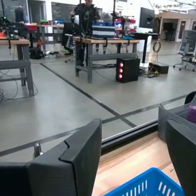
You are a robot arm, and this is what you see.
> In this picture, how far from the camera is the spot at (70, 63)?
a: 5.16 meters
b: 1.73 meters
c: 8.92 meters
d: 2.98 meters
a
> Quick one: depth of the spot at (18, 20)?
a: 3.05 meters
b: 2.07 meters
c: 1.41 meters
a
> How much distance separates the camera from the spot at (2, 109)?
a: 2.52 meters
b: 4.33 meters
a
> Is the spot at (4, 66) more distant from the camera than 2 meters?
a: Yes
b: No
a
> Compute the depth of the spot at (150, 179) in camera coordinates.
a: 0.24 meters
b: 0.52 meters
a
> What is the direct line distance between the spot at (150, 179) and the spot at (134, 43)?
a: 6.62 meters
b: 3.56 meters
b
